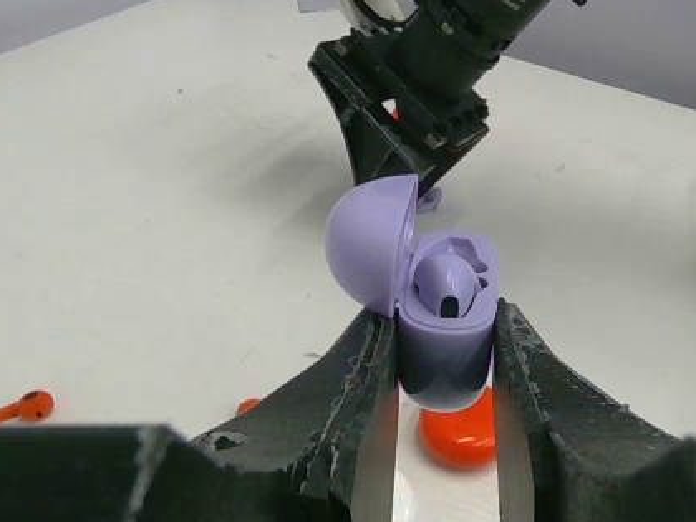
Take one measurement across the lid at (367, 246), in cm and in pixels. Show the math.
Real span: about 2.7 cm
Opposite edges: (361, 302), (376, 179)
Span in the image = sqrt((376 - 361)^2 + (302 - 179)^2) = 124 px
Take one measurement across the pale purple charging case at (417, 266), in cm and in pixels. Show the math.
Real span: about 4.8 cm
Opposite edges: (366, 184), (486, 378)
Span in the image = sqrt((486 - 366)^2 + (378 - 184)^2) = 228 px
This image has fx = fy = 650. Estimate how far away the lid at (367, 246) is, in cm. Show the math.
Distance = focal length * real span / span in the image = 650 * 2.7 / 124 = 14.2 cm
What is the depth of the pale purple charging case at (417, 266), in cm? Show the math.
Distance = focal length * real span / span in the image = 650 * 4.8 / 228 = 13.7 cm
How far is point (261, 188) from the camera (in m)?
0.500
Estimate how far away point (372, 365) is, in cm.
10.5
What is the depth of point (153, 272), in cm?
41.5
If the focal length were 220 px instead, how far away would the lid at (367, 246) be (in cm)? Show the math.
Distance = focal length * real span / span in the image = 220 * 2.7 / 124 = 4.8 cm
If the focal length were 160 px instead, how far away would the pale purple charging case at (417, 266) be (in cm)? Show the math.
Distance = focal length * real span / span in the image = 160 * 4.8 / 228 = 3.4 cm
